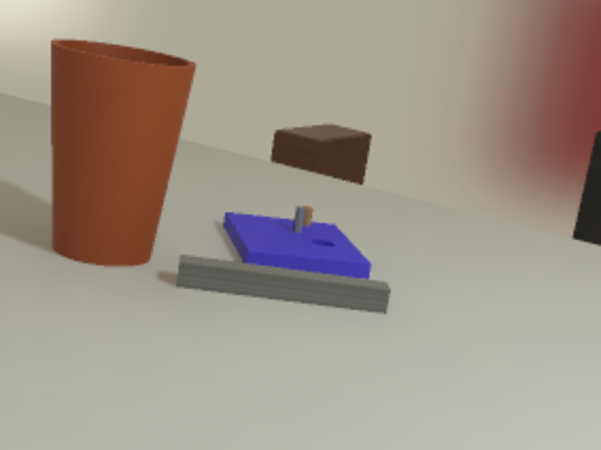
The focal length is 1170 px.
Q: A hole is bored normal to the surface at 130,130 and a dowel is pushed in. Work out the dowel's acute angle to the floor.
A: 6 degrees.
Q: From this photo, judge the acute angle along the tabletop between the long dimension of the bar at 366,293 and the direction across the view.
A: 4 degrees.
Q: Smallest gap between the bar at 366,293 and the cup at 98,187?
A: 22mm.
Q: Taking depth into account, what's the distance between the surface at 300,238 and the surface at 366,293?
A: 96mm.
